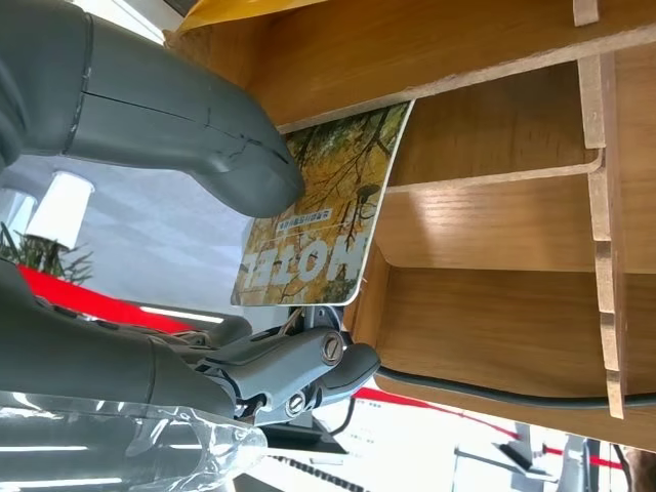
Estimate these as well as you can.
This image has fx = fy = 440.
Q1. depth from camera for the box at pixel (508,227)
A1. ~20.7 centimeters

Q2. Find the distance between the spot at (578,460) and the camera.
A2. ~162.9 centimeters

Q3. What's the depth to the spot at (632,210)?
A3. ~17.6 centimeters

